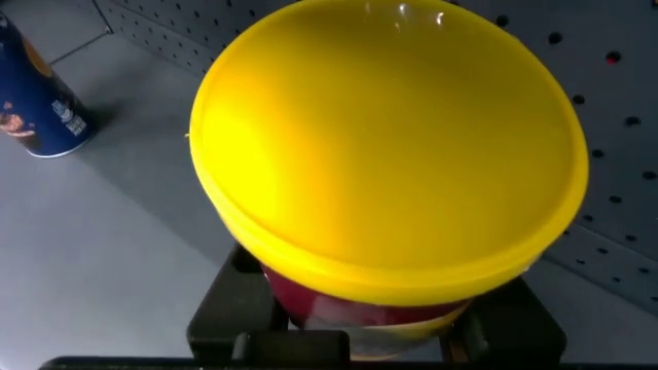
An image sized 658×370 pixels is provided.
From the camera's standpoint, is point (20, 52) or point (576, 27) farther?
point (20, 52)

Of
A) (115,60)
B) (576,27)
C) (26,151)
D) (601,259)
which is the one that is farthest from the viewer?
(115,60)

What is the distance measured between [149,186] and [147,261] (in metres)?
0.076

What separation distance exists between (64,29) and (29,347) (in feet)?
1.462

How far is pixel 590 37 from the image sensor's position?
16.0 centimetres

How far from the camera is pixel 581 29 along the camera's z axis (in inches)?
6.31

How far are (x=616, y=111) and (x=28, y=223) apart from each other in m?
0.431

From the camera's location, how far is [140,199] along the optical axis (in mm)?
308

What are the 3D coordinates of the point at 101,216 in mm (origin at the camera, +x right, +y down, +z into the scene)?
(-196, 25, 300)

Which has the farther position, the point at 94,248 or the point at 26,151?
the point at 26,151

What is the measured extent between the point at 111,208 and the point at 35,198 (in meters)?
0.074

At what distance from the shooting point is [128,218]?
29.7 centimetres

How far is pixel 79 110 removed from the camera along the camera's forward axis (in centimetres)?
33.1

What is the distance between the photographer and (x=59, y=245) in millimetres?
284

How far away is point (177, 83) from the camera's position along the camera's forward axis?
40.2 centimetres

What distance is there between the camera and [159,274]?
26.7cm

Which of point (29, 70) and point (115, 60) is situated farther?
point (115, 60)

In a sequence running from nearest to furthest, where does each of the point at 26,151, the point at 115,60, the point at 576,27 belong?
the point at 576,27 < the point at 26,151 < the point at 115,60

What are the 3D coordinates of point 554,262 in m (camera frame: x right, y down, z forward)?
(0.183, 0.060, 0.269)

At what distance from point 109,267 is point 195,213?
0.250 feet

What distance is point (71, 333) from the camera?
0.244m

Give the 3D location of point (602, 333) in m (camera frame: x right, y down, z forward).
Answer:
(0.199, 0.104, 0.242)

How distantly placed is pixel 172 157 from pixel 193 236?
96mm
